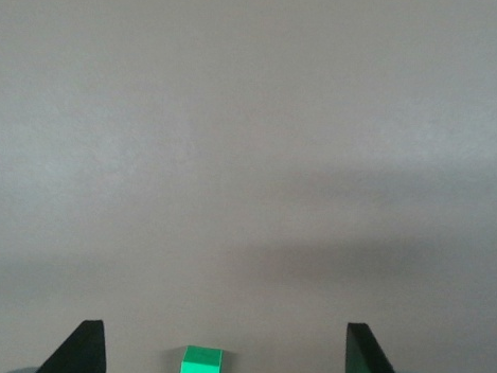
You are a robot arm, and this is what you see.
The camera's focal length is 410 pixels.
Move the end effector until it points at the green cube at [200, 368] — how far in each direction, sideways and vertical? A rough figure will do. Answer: Needs 1 in left and 4 in down to point at the green cube at [200, 368].
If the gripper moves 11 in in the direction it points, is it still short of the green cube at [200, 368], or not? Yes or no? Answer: no
